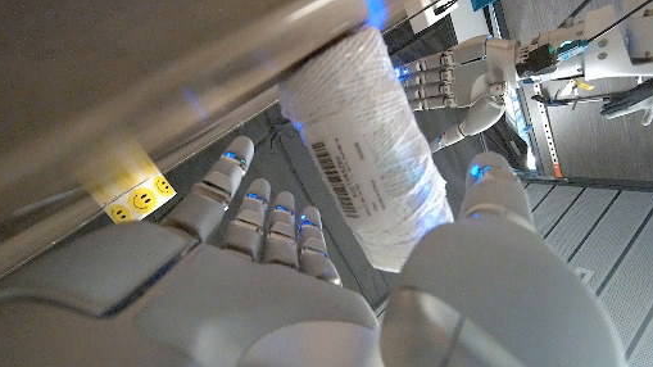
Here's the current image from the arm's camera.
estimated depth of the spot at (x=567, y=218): 1.868 m
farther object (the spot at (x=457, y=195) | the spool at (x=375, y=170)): the spot at (x=457, y=195)
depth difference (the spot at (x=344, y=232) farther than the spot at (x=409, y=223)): 0.925 m
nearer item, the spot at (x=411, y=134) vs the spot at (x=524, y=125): the spot at (x=411, y=134)
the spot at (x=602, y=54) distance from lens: 0.319 m
